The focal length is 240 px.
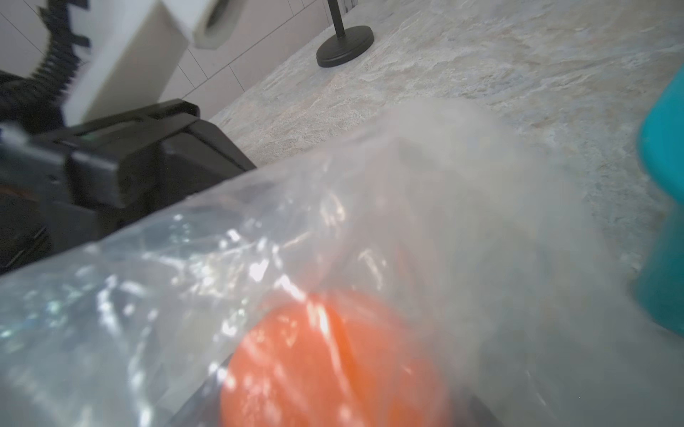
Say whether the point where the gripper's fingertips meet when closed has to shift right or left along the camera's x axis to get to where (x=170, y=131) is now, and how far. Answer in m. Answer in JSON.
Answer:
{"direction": "left", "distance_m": 0.083}

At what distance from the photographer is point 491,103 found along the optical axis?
25.6 cm

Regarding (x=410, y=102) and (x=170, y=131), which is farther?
(x=410, y=102)

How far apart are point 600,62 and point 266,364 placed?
0.373m

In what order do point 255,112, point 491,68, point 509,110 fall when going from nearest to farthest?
point 509,110
point 491,68
point 255,112

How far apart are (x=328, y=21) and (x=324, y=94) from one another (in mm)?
437

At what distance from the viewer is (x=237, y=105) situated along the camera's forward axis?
53.4 cm

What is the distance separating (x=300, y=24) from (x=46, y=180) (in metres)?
0.745

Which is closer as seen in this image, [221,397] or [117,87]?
[221,397]

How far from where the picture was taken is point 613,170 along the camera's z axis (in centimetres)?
17.3

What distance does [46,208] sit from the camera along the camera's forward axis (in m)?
0.097

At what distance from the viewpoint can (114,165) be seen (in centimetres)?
9.5

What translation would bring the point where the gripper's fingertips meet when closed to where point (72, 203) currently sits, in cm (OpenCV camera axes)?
(-10.6, -5.9, 0.2)

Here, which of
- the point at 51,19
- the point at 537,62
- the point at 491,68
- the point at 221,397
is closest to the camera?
the point at 221,397

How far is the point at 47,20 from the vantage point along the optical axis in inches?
3.70

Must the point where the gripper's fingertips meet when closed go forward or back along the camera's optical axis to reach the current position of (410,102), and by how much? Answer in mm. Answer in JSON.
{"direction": "forward", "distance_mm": 208}

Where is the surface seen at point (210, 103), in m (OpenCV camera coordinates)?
(-0.308, -0.288, 0.605)

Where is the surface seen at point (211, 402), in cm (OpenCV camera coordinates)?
(-3.3, 4.5, 6.5)

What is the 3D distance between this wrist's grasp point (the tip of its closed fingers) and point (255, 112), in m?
0.486

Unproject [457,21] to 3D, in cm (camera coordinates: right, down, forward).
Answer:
(20.3, -30.8, 38.8)

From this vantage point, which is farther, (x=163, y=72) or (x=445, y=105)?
(x=445, y=105)

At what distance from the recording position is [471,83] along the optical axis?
0.286 meters

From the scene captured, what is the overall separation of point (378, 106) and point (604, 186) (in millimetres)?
241

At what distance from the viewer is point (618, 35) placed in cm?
24.5

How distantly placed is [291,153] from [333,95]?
0.134 metres

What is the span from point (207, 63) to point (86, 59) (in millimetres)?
586

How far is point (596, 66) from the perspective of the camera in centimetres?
23.3
